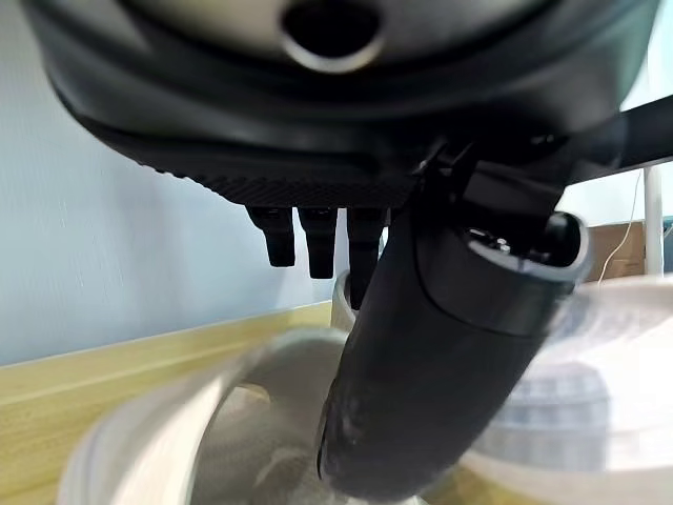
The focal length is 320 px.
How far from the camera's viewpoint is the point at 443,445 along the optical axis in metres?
0.082

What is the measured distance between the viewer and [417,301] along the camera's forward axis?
0.063m

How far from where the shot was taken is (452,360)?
0.213ft

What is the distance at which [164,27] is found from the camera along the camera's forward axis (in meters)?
0.041

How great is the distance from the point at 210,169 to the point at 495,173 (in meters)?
0.052

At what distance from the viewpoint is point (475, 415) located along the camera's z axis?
0.074m

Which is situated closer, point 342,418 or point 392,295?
point 392,295

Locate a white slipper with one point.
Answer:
[179, 422]

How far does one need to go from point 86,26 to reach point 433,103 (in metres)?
0.048

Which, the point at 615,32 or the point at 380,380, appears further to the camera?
the point at 380,380

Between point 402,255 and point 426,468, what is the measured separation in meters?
0.064

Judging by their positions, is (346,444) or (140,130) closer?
(140,130)

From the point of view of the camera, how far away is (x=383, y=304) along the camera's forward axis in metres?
0.071

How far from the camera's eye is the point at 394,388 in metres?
0.075

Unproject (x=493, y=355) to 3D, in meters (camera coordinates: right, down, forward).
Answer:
(0.028, 0.017, 0.063)

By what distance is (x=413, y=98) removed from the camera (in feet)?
0.157

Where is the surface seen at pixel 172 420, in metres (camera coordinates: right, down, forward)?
(-0.056, 0.048, 0.100)

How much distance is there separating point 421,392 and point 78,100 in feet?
0.275
